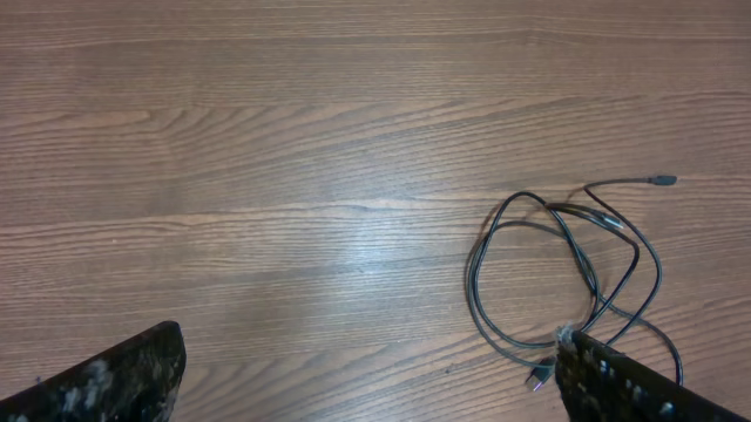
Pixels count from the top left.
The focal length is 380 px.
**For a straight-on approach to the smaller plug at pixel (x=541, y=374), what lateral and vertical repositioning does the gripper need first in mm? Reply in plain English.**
Move the gripper 188 millimetres right and 285 millimetres down.

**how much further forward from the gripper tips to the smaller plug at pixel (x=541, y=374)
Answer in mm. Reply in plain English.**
About 236 millimetres along the axis.

